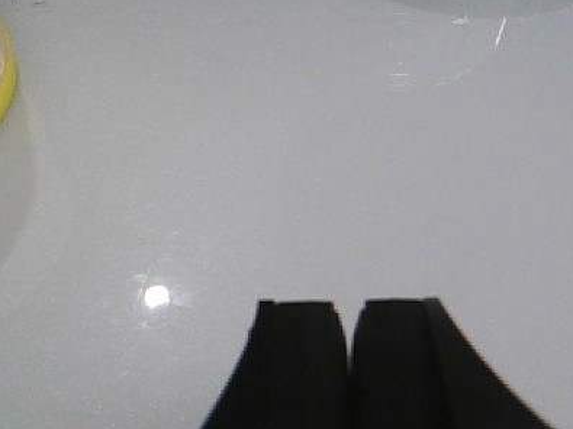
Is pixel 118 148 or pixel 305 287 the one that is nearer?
pixel 305 287

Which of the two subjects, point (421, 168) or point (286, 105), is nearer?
point (421, 168)

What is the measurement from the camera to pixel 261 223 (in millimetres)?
382

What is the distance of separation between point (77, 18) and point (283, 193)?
224 millimetres

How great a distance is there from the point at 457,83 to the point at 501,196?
97 mm

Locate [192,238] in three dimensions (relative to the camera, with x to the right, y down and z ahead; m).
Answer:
(-0.049, 0.012, 0.380)

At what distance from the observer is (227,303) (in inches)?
13.98

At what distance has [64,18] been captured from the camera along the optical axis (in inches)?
20.05

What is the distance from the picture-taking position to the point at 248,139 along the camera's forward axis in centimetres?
42.3

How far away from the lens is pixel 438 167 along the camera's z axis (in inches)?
15.81

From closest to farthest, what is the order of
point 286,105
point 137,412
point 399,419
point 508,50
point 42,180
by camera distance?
point 399,419 → point 137,412 → point 42,180 → point 286,105 → point 508,50

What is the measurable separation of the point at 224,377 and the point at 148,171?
13.6 cm

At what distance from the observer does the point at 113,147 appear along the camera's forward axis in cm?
42.6

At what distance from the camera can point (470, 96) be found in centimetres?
44.1

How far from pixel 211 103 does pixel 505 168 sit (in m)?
0.183

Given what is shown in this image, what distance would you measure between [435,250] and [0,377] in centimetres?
21.2

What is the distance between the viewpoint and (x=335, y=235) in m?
0.374

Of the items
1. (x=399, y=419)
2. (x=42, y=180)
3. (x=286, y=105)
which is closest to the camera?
(x=399, y=419)

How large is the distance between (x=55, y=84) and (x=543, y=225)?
310 millimetres

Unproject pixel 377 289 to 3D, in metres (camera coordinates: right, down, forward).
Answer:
(0.045, 0.037, 0.353)

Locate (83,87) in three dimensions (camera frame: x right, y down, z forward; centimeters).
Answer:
(-12.8, -8.1, 46.1)

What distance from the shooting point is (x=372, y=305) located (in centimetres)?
12.4
